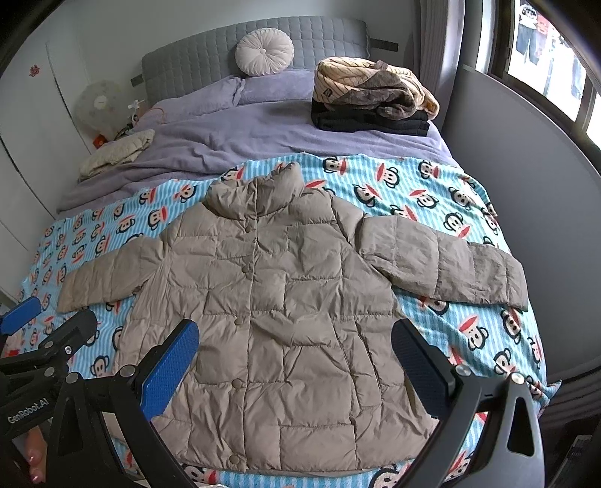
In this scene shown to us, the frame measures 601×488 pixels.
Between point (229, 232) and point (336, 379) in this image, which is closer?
point (336, 379)

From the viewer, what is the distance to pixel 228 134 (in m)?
0.786

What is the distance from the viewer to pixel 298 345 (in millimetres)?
342

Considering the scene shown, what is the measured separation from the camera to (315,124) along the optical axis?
0.756 metres

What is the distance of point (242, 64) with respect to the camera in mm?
1074

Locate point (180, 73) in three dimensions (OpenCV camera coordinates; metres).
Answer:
(-0.833, -1.323, 1.118)

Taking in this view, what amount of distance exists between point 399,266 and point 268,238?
0.262 metres

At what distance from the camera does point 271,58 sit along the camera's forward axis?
41.77 inches

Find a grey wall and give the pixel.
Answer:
(526, 180)

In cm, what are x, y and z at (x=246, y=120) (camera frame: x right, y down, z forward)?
(-20.7, -57.0, 83.9)

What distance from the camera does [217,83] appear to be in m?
1.181

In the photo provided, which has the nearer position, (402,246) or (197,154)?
(402,246)

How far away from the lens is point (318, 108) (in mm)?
808

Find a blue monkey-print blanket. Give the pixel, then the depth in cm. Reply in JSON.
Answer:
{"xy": [432, 195], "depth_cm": 54.5}

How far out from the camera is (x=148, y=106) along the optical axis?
1304 millimetres

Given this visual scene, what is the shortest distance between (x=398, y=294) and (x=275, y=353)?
0.239 m

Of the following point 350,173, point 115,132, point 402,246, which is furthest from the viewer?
point 115,132

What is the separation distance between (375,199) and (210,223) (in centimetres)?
39.5

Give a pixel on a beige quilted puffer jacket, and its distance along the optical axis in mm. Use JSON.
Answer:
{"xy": [278, 300], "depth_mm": 394}

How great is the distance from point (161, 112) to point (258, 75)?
68.0 centimetres
